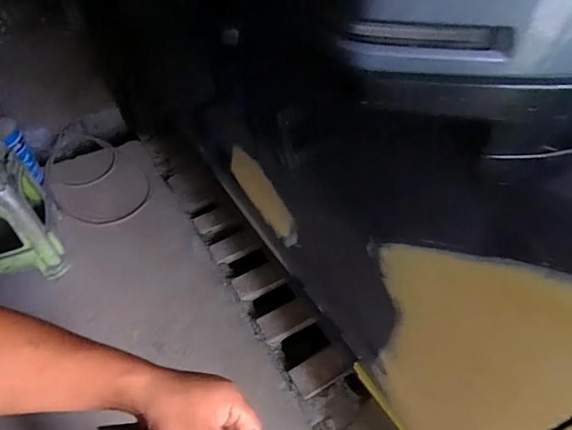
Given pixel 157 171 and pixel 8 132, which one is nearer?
pixel 8 132

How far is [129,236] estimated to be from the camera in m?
1.723

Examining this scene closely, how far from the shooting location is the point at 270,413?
127.5 centimetres

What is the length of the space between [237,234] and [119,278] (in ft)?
1.796

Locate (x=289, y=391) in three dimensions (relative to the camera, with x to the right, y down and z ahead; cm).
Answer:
(0.7, 60.9, 133.0)

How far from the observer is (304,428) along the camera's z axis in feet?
4.095

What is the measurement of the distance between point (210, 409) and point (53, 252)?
1.477 m

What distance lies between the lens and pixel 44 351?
1.041 ft

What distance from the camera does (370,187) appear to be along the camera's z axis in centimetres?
147.3

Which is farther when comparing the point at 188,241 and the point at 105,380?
the point at 188,241

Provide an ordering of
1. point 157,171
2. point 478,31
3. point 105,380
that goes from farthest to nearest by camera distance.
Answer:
point 157,171 > point 105,380 > point 478,31

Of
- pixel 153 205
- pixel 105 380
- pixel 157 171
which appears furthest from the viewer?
pixel 157 171

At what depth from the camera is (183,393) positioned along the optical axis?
32.1cm

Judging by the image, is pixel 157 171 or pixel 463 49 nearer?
pixel 463 49

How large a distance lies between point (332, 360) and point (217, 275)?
58.7 centimetres

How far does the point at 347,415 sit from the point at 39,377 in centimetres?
120.8

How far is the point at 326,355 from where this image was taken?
1.398 m

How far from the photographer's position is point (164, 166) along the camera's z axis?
6.950 ft

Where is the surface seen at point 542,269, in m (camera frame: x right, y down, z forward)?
(0.268, 0.057, 0.431)

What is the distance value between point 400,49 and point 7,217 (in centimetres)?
146.2

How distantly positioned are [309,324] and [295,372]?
0.584ft

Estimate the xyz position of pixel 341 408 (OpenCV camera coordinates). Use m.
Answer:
(0.183, 0.655, 1.329)

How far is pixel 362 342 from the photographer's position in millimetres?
1393
